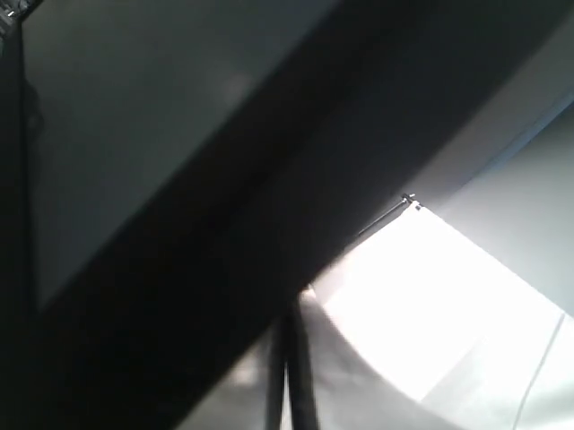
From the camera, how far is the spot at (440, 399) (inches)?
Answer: Approximately 39.4 in.
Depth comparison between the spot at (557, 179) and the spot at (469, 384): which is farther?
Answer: The spot at (557, 179).
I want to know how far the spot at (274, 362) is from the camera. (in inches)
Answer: Approximately 3.2 in.
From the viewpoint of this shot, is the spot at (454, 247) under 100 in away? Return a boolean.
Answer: True
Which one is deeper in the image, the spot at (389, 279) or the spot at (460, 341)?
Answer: The spot at (389, 279).
